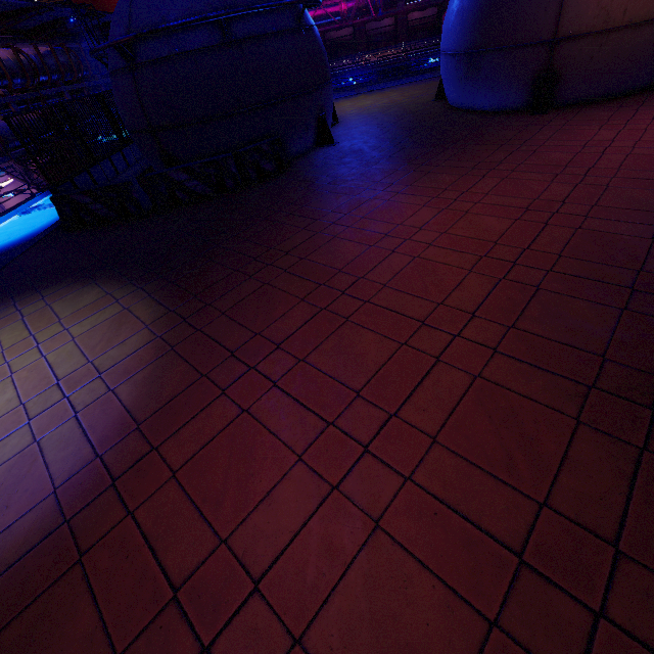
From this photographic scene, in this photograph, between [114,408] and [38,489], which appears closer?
[38,489]

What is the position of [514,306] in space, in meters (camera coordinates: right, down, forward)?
(2.33, -0.26, 4.06)

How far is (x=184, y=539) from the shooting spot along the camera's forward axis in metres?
2.71

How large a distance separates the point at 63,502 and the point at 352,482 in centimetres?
279

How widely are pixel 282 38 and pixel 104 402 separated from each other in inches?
422

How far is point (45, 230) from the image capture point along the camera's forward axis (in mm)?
9852

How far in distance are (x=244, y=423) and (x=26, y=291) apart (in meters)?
6.72

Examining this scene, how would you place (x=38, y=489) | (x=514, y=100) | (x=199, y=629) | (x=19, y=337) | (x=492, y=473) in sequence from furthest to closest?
(x=514, y=100), (x=19, y=337), (x=38, y=489), (x=492, y=473), (x=199, y=629)

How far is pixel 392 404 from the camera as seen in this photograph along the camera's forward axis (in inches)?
131

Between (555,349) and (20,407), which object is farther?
(20,407)

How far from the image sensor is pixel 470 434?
116 inches

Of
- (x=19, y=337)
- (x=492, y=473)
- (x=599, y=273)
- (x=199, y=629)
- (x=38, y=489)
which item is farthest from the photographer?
(x=19, y=337)

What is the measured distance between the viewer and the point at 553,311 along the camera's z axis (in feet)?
12.8

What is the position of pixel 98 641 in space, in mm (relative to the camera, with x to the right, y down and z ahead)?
(-1614, 2220, 2311)

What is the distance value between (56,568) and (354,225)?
6218 mm

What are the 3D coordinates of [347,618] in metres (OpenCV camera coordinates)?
(0.14, 1.93, 2.17)

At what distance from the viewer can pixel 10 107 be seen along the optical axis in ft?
55.7

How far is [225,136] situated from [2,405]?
881 cm

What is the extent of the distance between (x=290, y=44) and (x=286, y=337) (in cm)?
987

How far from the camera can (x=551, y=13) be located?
29.0ft

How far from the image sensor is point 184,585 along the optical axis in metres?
2.47

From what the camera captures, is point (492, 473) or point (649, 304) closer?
point (492, 473)

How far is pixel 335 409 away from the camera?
11.1 feet
